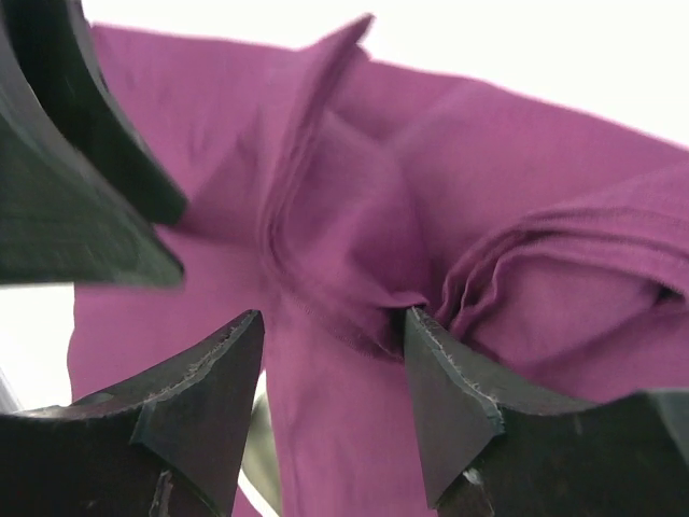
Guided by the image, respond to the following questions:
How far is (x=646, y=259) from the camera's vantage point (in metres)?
0.14

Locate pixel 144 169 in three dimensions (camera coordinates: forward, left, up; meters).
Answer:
(0.218, 0.104, 0.047)

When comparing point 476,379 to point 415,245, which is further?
point 415,245

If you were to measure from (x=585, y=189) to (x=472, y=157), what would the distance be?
4.8 cm

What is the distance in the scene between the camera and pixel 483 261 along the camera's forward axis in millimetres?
163

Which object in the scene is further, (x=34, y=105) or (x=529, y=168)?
(x=529, y=168)

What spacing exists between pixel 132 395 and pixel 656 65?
252 mm

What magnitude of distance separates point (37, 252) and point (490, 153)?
18.4cm

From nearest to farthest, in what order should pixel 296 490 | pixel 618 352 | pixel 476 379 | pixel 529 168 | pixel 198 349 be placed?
pixel 476 379, pixel 198 349, pixel 618 352, pixel 529 168, pixel 296 490

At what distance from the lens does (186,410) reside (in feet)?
0.26

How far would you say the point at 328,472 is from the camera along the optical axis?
200 mm

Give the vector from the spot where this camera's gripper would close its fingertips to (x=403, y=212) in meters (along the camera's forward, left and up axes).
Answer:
(0.034, -0.029, 0.040)

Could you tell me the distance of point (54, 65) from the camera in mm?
183

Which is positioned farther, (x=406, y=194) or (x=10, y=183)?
(x=406, y=194)

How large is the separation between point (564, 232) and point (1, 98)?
185mm

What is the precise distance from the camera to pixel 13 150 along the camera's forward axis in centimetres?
13.2

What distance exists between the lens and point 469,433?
0.07 metres

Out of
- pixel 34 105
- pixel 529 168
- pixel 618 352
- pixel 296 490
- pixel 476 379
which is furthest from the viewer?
pixel 296 490

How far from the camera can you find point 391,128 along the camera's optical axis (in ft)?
0.73

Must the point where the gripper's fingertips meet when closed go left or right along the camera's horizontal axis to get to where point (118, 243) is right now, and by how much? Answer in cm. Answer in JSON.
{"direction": "left", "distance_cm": 8.1}

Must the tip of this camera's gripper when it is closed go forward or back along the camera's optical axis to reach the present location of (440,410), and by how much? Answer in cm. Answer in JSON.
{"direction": "back", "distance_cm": 6.0}

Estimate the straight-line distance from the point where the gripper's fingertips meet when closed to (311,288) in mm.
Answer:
22

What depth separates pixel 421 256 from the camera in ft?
0.61

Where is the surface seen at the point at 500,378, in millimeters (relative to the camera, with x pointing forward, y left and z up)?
(84, -30, -23)

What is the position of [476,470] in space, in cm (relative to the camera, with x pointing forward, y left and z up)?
(6.6, -2.0, -3.3)

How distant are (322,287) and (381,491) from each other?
0.10 m

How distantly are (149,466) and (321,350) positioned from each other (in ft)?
0.48
